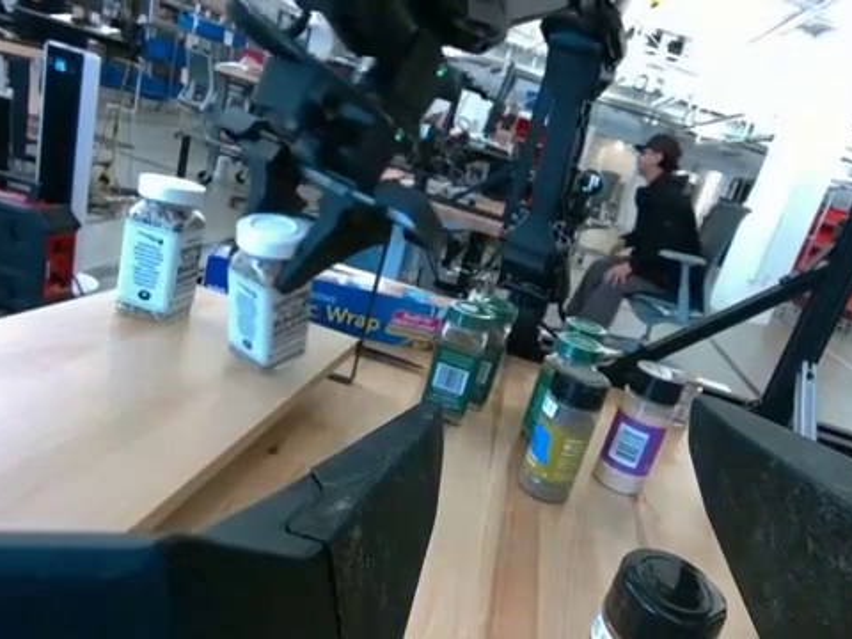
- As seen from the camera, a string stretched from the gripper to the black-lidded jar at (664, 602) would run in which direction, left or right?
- Right
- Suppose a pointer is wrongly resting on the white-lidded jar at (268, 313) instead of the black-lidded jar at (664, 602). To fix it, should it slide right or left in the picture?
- Right
